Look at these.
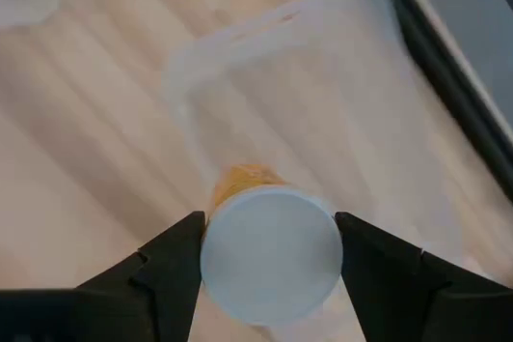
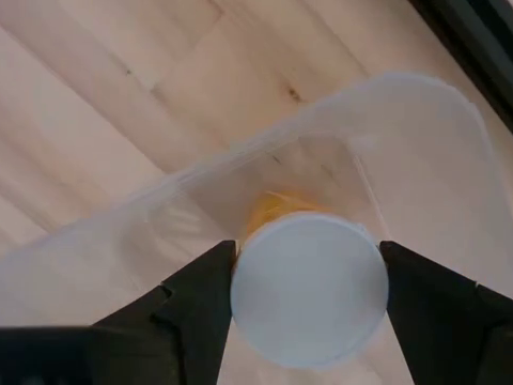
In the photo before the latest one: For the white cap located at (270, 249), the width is 4.5 cm.
